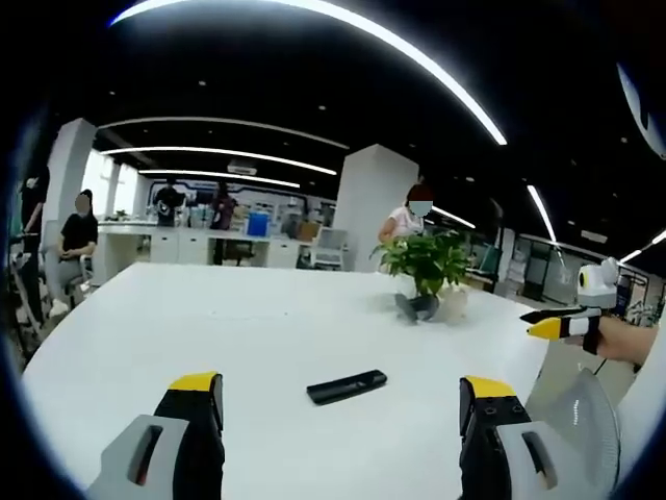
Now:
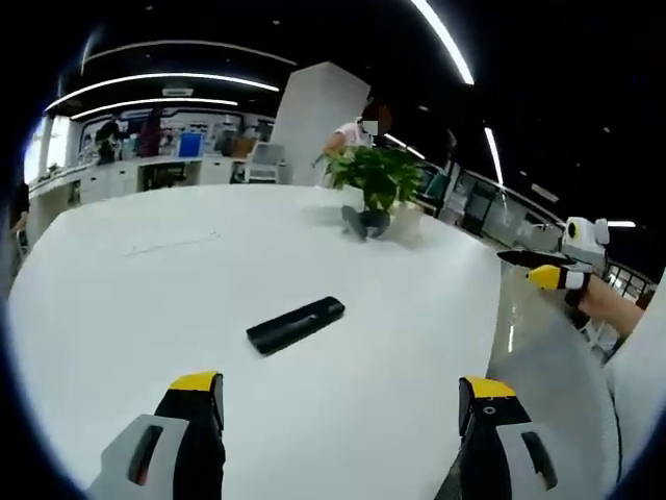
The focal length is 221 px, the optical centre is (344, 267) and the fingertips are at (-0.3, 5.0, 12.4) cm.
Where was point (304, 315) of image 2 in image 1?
[353, 381]
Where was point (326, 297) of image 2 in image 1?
[373, 370]
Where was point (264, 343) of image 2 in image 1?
[320, 397]
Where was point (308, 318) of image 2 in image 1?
[356, 384]
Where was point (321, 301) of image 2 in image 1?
[368, 372]
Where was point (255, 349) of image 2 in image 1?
[312, 400]
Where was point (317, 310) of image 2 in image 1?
[364, 379]
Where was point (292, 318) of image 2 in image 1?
[344, 382]
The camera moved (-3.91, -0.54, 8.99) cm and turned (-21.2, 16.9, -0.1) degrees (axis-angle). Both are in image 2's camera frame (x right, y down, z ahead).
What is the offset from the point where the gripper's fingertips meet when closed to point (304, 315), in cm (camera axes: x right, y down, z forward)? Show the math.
Same point in image 1: (353, 381)
Lens distortion: too large to triangulate
Estimated depth: about 29.2 cm
Right of the camera: about -5.4 cm
Down from the camera: about 6.6 cm
From the fingertips = (right, down, depth) - fingertips = (-5.4, 6.6, 29.2) - (-0.3, 5.0, 12.4) = (-5.1, 1.6, 16.8) cm
If I closed now, would that point be between the fingertips? no
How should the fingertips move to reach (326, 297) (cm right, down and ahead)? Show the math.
Same point in image 1: (373, 370)
Lens distortion: too large to triangulate
Estimated depth: about 34.7 cm
Right of the camera = (x - centre x) * depth / focal length = (326 - 344) * 34.7 / 221 = -2.8 cm
Down from the camera = (y - centre y) * depth / focal length = (297 - 267) * 34.7 / 221 = 4.7 cm
From the fingertips = (right, down, depth) - fingertips = (-2.8, 4.7, 34.7) - (-0.3, 5.0, 12.4) = (-2.5, -0.3, 22.3) cm
If I closed now, would that point be between the fingertips? no
